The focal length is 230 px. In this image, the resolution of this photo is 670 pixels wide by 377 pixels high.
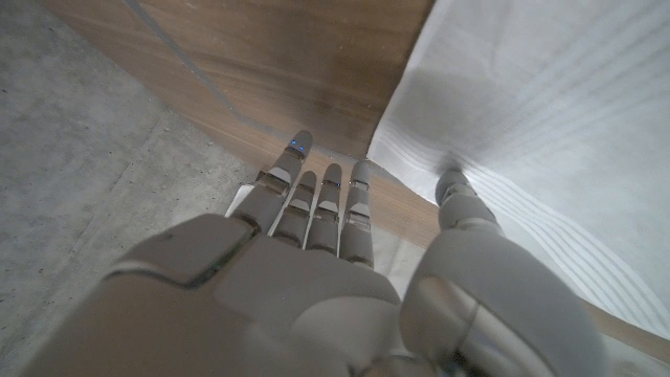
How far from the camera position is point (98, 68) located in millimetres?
298

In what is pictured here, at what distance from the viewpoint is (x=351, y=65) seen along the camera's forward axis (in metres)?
0.109

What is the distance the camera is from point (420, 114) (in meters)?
0.112

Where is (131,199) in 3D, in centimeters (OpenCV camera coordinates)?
(-34.1, 0.4, 38.2)

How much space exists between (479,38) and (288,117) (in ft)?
0.503

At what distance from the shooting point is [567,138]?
85 mm

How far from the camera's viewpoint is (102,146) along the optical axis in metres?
0.325

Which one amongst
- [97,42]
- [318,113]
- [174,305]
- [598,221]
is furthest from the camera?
[97,42]

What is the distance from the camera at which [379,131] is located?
14.3cm

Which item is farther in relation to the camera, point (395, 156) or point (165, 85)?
point (165, 85)

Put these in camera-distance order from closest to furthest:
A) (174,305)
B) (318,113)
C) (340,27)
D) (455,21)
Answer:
(174,305), (455,21), (340,27), (318,113)

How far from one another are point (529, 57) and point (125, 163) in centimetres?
48.0

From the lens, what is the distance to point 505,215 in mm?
154

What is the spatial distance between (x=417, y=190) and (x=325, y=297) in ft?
0.454

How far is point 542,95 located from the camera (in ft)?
0.249

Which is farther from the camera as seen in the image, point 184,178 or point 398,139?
point 184,178

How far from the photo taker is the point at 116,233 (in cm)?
38.3

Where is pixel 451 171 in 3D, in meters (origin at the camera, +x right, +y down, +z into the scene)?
(0.065, -0.014, 0.134)

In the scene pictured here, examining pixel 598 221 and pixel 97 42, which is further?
pixel 97 42

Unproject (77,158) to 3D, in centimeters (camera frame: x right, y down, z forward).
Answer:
(-34.6, -4.7, 30.8)

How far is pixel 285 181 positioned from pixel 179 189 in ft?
1.440

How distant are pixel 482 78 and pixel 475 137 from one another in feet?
0.104

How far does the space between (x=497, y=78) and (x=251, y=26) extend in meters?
0.114
